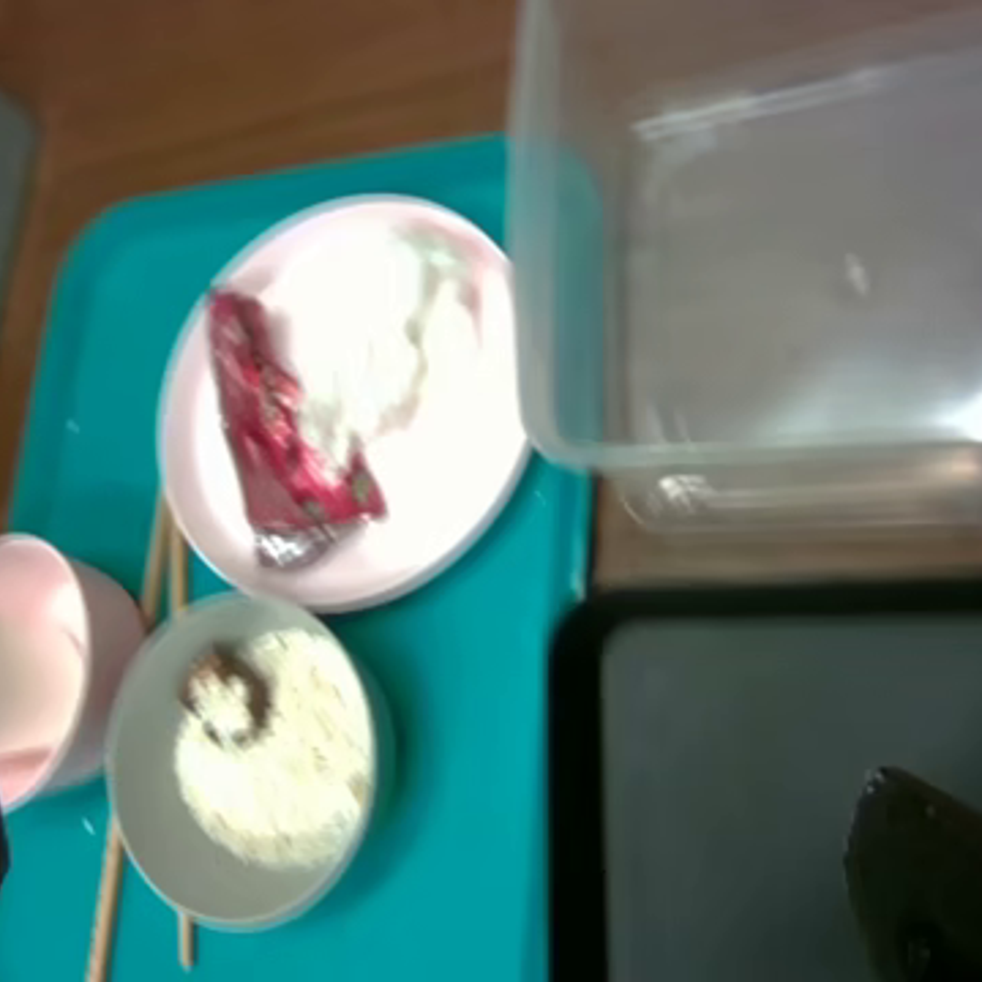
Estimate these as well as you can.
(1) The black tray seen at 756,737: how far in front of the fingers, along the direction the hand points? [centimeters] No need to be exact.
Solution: In the gripper's forward direction, the gap from the tips to the black tray seen at 756,737 measures 17 centimeters.
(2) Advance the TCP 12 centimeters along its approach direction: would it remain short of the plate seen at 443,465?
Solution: Yes.
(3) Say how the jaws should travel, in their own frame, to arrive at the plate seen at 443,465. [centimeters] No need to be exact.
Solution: In the end effector's own frame, reaching the plate seen at 443,465 takes a move of 1 centimeter right, 8 centimeters down and 27 centimeters forward.
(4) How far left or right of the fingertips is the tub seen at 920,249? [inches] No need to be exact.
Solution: The left-right offset of the tub seen at 920,249 with respect to the end effector is 7 inches right.
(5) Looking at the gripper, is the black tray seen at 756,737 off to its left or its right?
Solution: To center on the black tray seen at 756,737, the arm must translate right.
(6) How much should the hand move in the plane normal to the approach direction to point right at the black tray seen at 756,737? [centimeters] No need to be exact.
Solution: In the gripper's frame, pointing the fingers straight at the black tray seen at 756,737 calls for a shift of 11 centimeters right and 13 centimeters down.
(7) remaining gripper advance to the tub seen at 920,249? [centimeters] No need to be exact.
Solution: The axial distance from the jaws to the tub seen at 920,249 is 25 centimeters.
